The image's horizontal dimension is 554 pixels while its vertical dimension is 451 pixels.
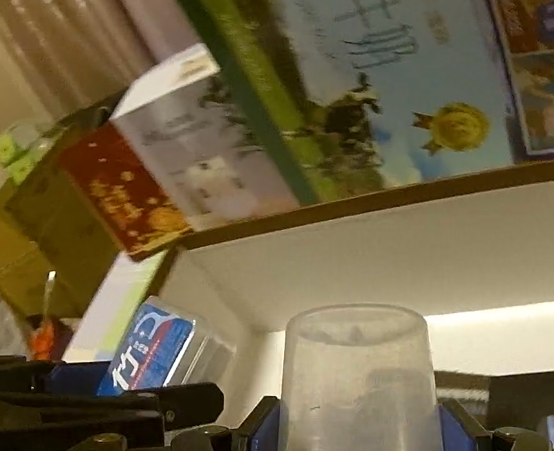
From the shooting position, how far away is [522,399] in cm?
20.5

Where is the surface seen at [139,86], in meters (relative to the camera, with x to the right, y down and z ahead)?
(-0.141, -0.141, 0.462)

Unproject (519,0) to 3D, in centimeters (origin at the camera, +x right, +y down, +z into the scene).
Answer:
(16.9, -17.4, 29.9)

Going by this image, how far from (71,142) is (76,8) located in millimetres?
506

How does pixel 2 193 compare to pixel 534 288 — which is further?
pixel 2 193

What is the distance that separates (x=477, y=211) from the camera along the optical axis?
24.8 centimetres

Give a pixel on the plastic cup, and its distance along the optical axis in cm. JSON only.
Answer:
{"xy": [357, 420], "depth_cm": 11.9}

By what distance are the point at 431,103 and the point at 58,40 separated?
5.402ft

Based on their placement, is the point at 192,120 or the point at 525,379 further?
the point at 192,120

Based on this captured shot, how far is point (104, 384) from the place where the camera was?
0.746 feet

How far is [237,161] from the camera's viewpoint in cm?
44.1

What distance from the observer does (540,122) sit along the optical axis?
35.9 centimetres

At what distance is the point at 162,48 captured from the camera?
4.680 ft

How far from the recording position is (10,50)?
5.164ft

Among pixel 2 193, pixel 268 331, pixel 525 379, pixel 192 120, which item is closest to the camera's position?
pixel 525 379

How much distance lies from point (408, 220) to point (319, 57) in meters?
0.15

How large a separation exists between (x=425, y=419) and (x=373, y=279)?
0.20m

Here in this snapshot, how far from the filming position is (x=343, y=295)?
0.33 m
